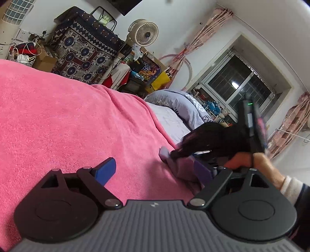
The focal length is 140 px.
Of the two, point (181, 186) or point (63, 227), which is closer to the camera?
point (63, 227)

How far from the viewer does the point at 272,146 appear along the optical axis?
1.768 metres

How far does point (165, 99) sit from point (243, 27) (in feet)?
8.312

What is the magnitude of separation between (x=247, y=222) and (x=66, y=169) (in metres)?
0.128

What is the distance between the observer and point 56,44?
0.725 m

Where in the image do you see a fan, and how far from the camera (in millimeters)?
(145, 32), 1082 millimeters

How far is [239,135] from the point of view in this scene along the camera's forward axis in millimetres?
186

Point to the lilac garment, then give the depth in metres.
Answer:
(182, 168), 0.272 metres

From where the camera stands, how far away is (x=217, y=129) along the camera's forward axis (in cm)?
20.5

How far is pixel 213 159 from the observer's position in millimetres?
220

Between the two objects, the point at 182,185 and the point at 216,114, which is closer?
the point at 182,185

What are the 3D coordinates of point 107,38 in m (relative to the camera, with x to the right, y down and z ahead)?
(-0.405, -0.741, 1.009)

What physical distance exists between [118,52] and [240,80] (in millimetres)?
2741

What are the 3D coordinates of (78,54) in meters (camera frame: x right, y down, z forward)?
(-0.611, -0.569, 0.924)

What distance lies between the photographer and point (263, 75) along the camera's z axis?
7.946 feet

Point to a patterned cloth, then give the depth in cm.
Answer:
(85, 50), 94.7 cm

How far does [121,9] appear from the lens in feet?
3.314

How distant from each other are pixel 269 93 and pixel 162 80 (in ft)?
8.352

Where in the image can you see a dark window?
(238,83)

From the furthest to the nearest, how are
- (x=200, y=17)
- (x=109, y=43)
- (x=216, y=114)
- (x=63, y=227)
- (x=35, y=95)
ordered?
(x=216, y=114) > (x=200, y=17) > (x=109, y=43) > (x=35, y=95) > (x=63, y=227)

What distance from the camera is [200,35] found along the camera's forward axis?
2.038 metres
